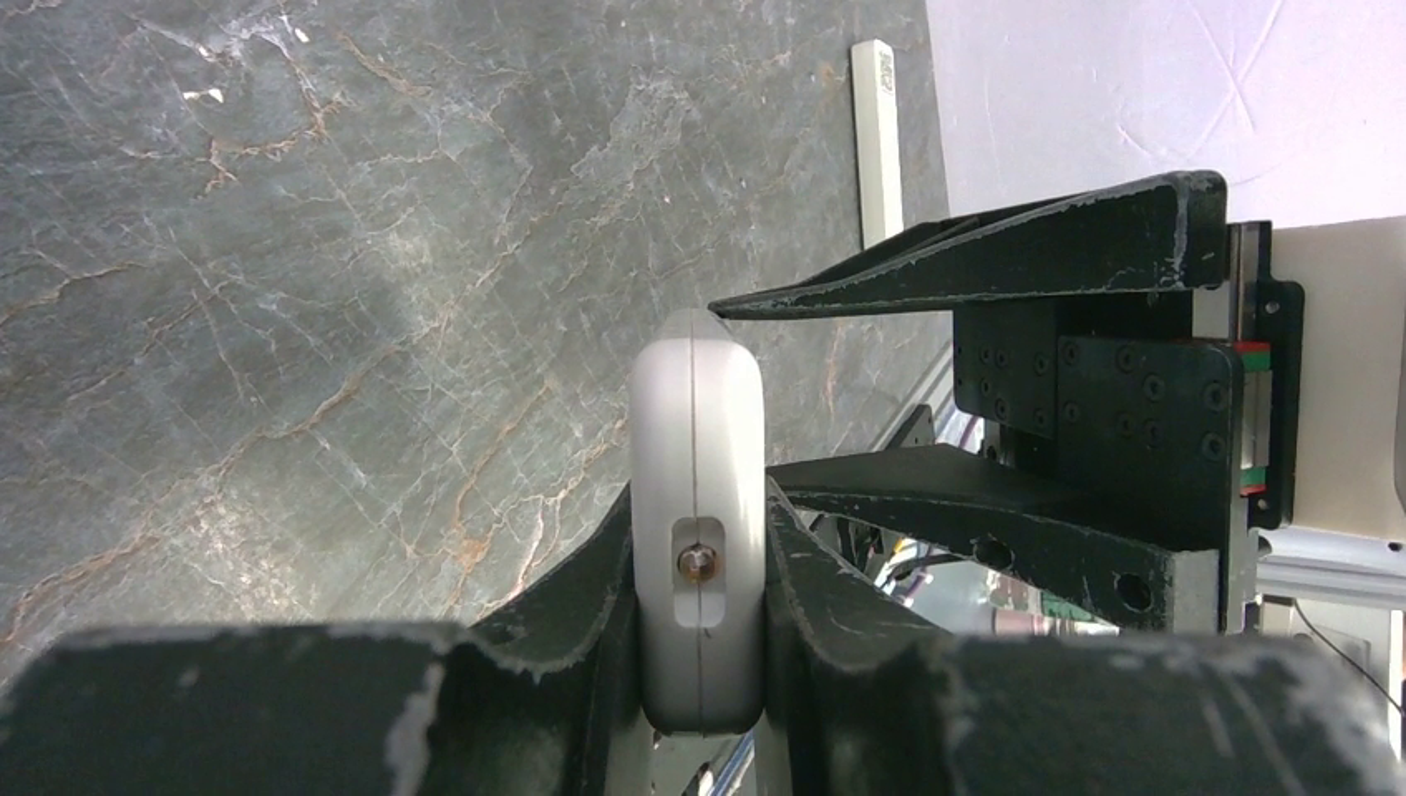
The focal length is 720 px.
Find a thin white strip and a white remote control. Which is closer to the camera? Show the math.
Thin white strip: pixel (874, 141), depth ≈ 51.1 cm
White remote control: pixel (695, 498), depth ≈ 8.7 cm
Depths: 8.7 < 51.1
Closer to the camera: white remote control
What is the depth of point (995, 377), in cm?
20.8
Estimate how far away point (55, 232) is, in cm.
15.5
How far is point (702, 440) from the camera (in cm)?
8.6
